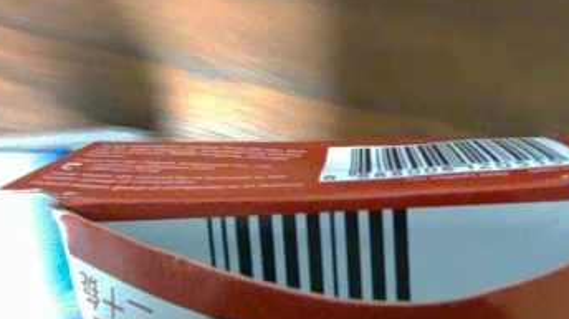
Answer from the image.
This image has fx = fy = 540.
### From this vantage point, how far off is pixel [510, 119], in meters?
0.163 m

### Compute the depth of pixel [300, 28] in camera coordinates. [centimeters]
16.7 cm

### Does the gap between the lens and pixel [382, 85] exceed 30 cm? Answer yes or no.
no

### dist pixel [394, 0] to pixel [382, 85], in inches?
1.0 in

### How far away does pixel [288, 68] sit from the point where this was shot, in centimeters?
16.9 cm

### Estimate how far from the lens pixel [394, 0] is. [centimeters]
16.3 cm

